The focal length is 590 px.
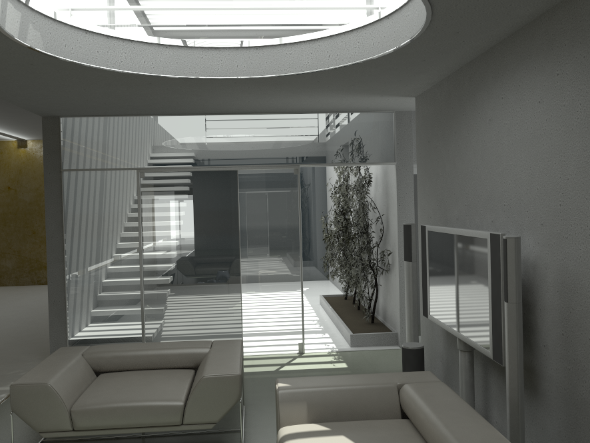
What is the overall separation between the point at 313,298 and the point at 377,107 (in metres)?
4.88

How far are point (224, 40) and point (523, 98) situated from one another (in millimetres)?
2319

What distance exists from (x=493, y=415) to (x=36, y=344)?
223 inches

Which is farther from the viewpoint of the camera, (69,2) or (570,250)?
(69,2)

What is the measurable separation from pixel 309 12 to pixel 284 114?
103 inches

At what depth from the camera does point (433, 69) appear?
4.64 m

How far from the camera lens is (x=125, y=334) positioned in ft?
21.4

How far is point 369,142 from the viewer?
6682 millimetres

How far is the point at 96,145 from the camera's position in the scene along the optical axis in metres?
6.45

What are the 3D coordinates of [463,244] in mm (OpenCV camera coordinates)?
(1149, 154, 4024)

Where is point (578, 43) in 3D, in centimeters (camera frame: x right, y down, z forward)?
(142, -89, 296)

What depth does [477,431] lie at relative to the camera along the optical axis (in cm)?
277

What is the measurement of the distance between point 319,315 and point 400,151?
319 centimetres

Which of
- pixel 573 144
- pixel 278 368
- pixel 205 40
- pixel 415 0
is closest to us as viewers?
pixel 573 144

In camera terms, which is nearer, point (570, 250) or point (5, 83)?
point (570, 250)

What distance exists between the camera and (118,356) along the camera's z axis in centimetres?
454

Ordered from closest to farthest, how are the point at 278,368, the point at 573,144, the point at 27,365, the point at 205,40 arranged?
the point at 573,144 → the point at 205,40 → the point at 278,368 → the point at 27,365

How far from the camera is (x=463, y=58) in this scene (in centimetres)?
430

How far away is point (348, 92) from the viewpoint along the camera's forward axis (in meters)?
5.49

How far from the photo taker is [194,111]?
6.35 meters

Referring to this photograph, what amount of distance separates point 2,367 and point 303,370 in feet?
10.7

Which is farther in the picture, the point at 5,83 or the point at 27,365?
the point at 27,365

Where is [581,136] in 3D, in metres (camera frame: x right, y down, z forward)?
(1.44, -0.42, 2.97)
